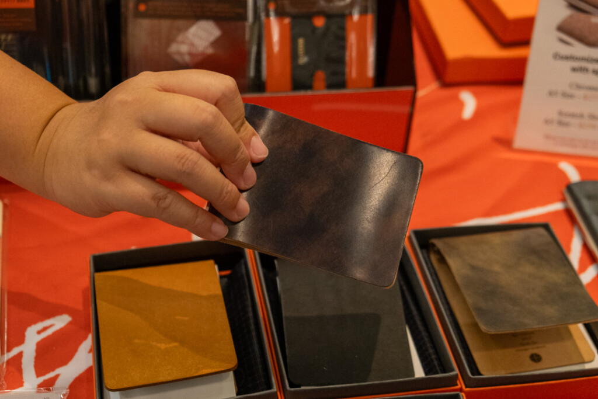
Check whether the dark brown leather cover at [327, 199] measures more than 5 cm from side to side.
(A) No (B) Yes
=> B
